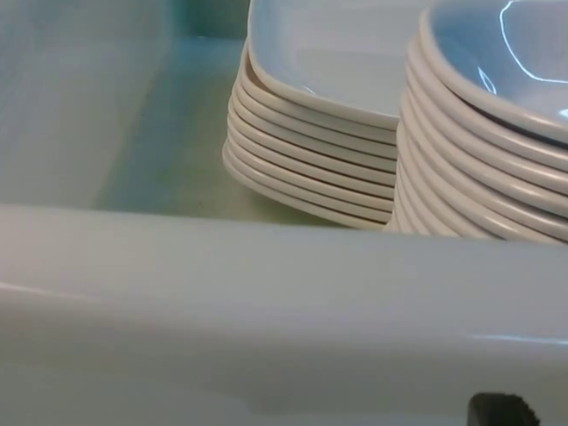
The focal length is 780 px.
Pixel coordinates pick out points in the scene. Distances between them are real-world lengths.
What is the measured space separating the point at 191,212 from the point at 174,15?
218 millimetres

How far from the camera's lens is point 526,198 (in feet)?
0.66

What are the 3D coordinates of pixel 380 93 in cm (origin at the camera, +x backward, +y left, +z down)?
(-43.9, -5.4, -6.7)

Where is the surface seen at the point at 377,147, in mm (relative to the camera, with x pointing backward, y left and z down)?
(-337, -40, -28)

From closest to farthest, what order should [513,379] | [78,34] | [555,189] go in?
1. [513,379]
2. [555,189]
3. [78,34]

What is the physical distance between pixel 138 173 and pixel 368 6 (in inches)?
7.23

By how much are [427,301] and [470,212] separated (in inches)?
3.70

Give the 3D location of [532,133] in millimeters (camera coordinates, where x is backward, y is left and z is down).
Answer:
(-199, -64, -21)

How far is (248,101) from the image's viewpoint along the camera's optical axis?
0.36m

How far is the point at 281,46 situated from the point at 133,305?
1.172 ft

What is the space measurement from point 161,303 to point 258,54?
269mm

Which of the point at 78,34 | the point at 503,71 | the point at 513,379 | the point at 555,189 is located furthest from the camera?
the point at 78,34

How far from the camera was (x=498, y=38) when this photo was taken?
27.9cm

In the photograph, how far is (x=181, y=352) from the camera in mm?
127

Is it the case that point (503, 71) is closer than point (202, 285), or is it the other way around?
point (202, 285)

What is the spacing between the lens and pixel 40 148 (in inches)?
14.00

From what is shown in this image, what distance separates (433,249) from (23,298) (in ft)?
0.23

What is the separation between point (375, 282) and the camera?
0.429 feet

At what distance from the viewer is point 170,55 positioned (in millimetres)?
584

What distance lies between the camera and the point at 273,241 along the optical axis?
140mm

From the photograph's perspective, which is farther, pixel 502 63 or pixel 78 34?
pixel 78 34

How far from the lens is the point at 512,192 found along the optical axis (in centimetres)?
20.4
